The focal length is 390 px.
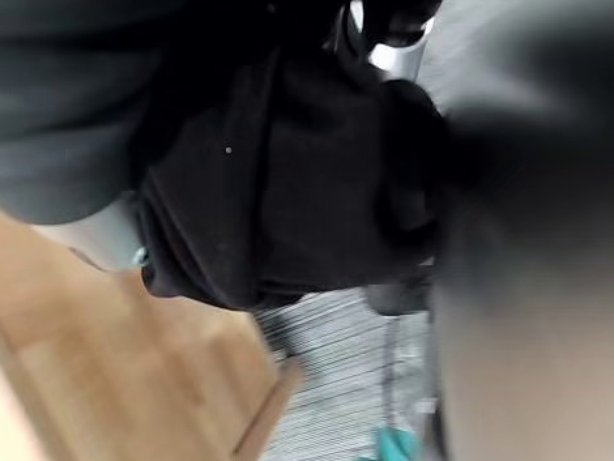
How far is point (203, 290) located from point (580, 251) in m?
0.086

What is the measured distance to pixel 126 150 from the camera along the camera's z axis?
74 mm

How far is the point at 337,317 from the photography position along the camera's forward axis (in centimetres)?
71.3

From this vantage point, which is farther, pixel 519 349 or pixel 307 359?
pixel 307 359

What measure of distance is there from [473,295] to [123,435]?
37.2cm

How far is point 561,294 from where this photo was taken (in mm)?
90

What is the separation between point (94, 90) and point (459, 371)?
0.109 m

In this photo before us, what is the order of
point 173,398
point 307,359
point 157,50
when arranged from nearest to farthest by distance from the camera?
point 157,50 < point 173,398 < point 307,359

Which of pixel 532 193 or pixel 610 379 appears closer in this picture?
pixel 610 379

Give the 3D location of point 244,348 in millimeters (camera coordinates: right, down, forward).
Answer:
(-100, 188, 627)

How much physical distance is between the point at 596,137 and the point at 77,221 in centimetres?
12.1

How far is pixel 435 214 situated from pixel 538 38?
73 millimetres

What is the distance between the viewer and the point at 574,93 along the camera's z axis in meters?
0.109

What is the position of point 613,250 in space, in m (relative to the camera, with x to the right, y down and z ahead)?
(0.061, 0.004, 0.086)

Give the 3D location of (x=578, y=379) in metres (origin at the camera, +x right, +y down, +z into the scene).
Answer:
(0.053, 0.029, 0.084)

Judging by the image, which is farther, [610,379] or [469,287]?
[469,287]

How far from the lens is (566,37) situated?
124 mm

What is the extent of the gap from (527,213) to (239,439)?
50.8 centimetres

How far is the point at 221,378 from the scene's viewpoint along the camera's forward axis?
0.528 meters

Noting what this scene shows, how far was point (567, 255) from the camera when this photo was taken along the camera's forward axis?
0.092 meters

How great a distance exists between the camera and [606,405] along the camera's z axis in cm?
8.9

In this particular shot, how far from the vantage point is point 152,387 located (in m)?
0.413

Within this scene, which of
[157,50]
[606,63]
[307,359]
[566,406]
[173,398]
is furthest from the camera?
[307,359]
